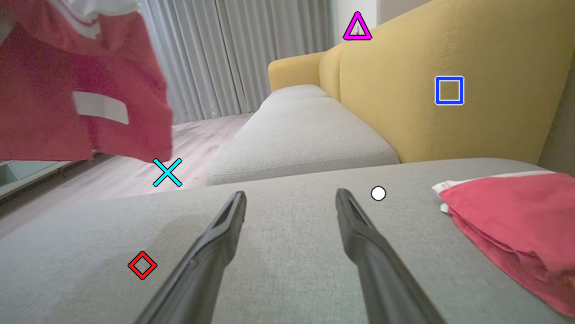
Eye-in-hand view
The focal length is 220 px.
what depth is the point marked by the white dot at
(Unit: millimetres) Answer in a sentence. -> The camera is 327 mm from the point marked by the white dot.
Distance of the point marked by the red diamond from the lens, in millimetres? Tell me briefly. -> About 261 mm from the camera.
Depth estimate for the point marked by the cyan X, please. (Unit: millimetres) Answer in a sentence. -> It's 1714 mm away.
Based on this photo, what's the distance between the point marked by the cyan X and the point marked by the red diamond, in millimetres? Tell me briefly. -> Close to 1648 mm.
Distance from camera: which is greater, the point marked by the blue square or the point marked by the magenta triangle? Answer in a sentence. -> The point marked by the magenta triangle is further away.
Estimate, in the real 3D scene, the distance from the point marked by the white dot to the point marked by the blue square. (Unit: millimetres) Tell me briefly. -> 325 mm
